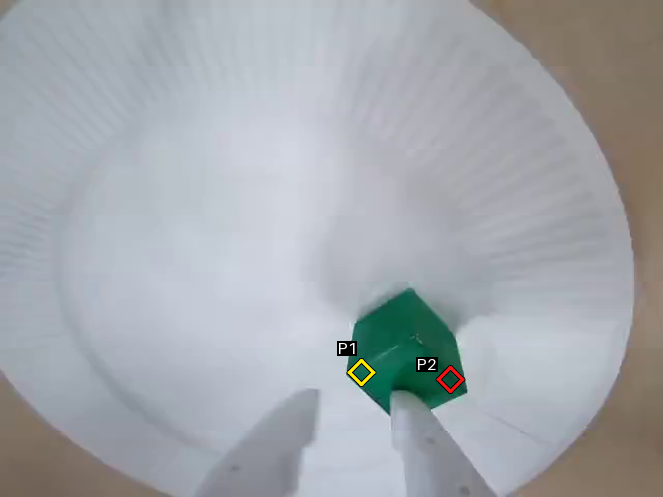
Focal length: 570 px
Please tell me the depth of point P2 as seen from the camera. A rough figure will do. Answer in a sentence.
The distance from the camera to point P2 is 12 cm.
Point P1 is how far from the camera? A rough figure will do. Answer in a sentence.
The distance from the camera to point P1 is 12 cm.
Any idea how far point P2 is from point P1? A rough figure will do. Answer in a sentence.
Measured in 3D, the distance from point P2 to point P1 is 2 cm.
